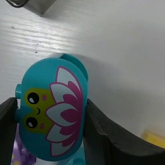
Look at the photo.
As far as I can tell, pixel x=95, y=163 is 9.2 cm from the camera.
The estimated depth of pixel x=100, y=49 from the camera is 18.3 cm.
From the viewpoint of this photo, pixel x=146, y=65 is 18.5 cm away.
The range from the camera to pixel x=149, y=128 is 19.2 cm.
For pixel x=148, y=76 versus pixel x=51, y=121, closer to the camera is pixel x=51, y=121.
